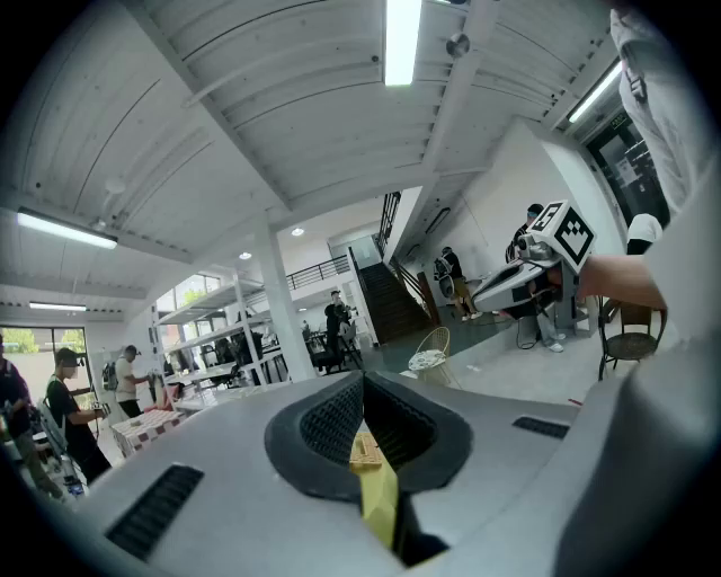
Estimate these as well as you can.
(1) I want to know how far the point at <230, 310> is from the camera.
Solution: 6.66 metres
(2) What's the camera's distance to the point at <402, 362>?
Solution: 2.32 metres
(3) For the log: distance between the point at <255, 265> and the point at <236, 275>?
Solution: 6.17 metres
